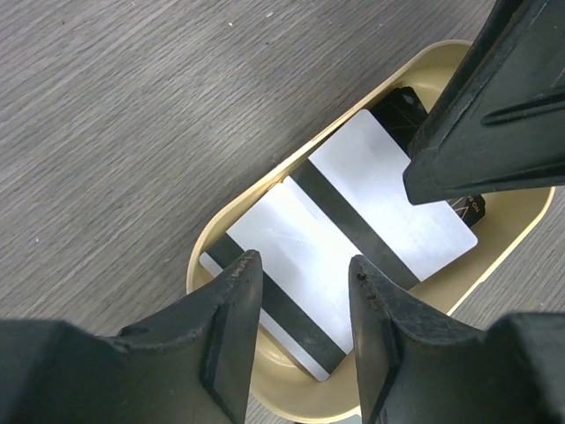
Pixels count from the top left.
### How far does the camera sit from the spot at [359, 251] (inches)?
About 8 in

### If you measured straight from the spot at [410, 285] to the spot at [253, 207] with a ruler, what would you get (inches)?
About 4 in

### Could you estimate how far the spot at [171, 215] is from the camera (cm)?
About 18 cm

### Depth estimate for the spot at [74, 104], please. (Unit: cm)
About 18 cm

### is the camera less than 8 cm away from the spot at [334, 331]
No

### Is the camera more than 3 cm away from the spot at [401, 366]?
Yes

